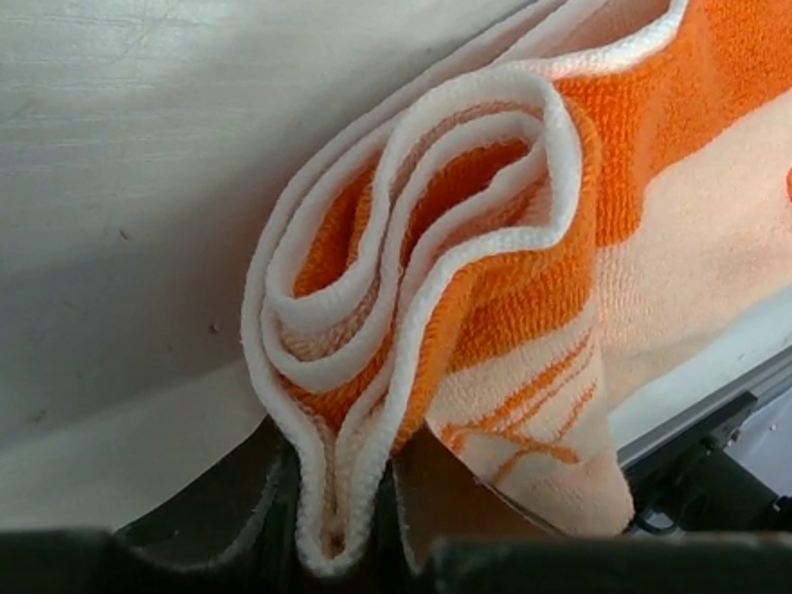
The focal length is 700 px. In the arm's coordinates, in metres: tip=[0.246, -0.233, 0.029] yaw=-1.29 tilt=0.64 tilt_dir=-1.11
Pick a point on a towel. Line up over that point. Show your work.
Towel: at (555, 213)
Spot straight below the gripper: (303, 321)
Offset right in the picture ≈ 0.030 m
Offset up in the picture ≈ 0.042 m
Picture right, in the arm's axes = (cos(yaw), sin(yaw)) = (cos(-1.29), sin(-1.29)) = (0.277, -0.961)
Picture up, in the arm's axes = (-sin(yaw), cos(yaw)) = (0.961, 0.277)
Move = offset right · picture right + offset up · picture up = 0.030 · (0.277, -0.961) + 0.042 · (0.961, 0.277) = (0.049, -0.017) m
Goal = tip + move = (0.246, -0.233) + (0.049, -0.017) = (0.295, -0.250) m
Distance to move = √(0.049² + (-0.017)²) = 0.052 m
Lined up already (within 0.02 m)? 0.052 ≥ 0.02, so no
